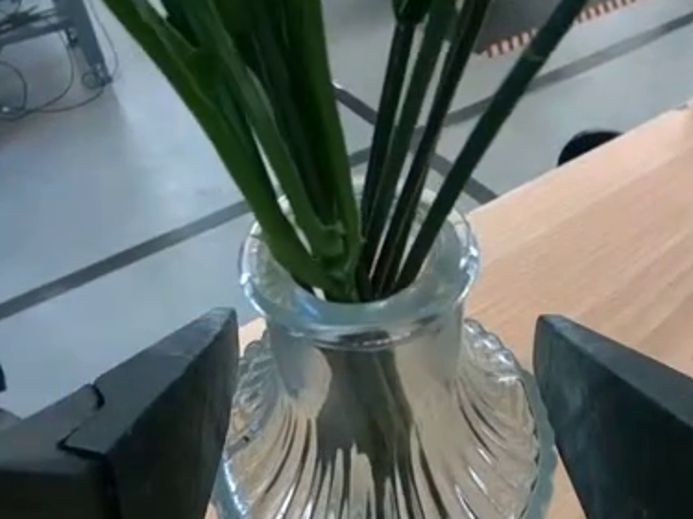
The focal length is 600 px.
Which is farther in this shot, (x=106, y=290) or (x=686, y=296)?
(x=106, y=290)

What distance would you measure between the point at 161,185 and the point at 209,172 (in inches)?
6.53

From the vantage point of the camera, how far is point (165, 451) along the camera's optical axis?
73 millimetres

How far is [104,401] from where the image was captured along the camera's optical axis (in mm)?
70

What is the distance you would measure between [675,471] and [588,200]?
0.739 feet

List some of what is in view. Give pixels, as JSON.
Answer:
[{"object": "ribbed glass vase", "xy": [374, 440]}]

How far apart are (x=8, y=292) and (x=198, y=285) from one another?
1.796 feet

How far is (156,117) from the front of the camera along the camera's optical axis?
236.9 centimetres

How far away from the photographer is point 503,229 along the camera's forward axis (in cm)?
26.9

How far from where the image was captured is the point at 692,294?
0.230 meters

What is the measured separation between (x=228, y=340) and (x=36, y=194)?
2.201 m

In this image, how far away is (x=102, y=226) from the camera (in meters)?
1.862

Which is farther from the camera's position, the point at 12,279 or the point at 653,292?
the point at 12,279

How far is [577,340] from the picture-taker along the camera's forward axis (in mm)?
94

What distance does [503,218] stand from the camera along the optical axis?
0.901 ft

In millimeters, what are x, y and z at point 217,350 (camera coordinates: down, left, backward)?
(14, 20, -91)

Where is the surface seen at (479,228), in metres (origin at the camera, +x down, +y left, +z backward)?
(-0.014, -0.060, -0.271)

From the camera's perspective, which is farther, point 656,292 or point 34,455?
point 656,292
